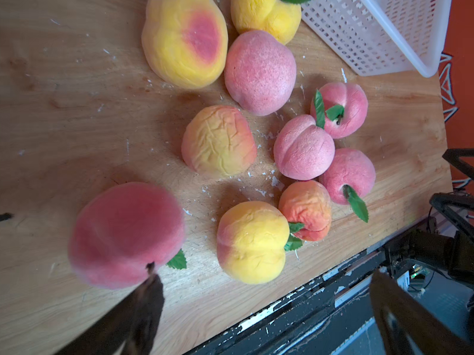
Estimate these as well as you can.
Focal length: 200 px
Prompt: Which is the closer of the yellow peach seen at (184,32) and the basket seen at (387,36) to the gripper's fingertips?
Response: The yellow peach

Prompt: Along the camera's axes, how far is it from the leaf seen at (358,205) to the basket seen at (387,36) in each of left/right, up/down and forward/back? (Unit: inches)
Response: 1.4 inches to the right, 7.9 inches up and 0.2 inches back

